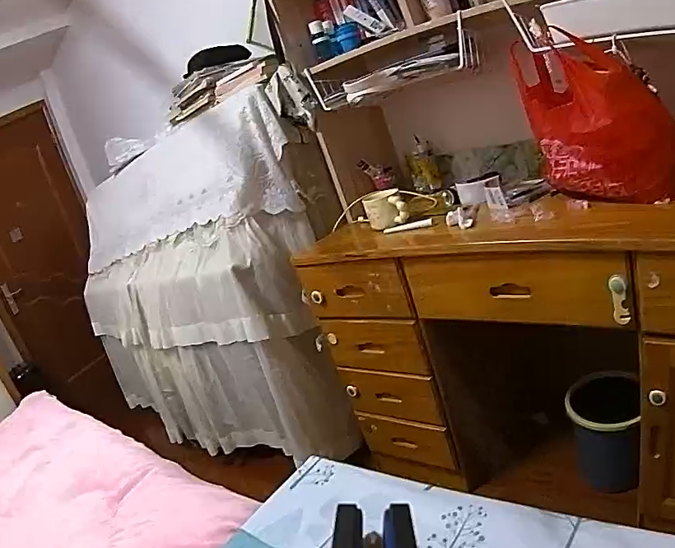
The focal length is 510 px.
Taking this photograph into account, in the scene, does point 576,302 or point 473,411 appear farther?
point 473,411

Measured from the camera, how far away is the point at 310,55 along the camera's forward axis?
4.372 feet

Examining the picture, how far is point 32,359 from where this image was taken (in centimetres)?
294.1

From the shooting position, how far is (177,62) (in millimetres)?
2121

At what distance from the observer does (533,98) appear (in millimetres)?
947

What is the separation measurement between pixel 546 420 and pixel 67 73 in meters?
3.352

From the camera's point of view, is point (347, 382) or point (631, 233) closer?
point (631, 233)

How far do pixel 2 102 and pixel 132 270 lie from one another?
7.275 ft

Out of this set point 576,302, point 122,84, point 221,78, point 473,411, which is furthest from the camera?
point 122,84

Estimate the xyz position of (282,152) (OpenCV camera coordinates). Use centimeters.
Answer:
(-15.3, -34.4, 138.4)

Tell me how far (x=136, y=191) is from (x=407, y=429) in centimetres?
142.1

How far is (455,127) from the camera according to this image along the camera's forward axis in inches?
56.12

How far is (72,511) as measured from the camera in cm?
88.9

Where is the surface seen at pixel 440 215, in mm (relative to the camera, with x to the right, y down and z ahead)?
(237, -142, 1158)

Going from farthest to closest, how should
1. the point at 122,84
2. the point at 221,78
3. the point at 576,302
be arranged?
the point at 122,84, the point at 221,78, the point at 576,302

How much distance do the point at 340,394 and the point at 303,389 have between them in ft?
0.433

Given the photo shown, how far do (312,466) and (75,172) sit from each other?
3.309 metres

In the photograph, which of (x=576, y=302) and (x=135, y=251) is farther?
(x=135, y=251)

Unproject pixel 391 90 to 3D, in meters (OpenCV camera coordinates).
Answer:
(0.124, -0.459, 1.188)

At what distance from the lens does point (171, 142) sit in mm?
1713

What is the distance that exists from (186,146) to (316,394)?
935mm

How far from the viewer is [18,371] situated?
272.7 cm

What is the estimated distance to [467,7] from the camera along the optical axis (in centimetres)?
106.9
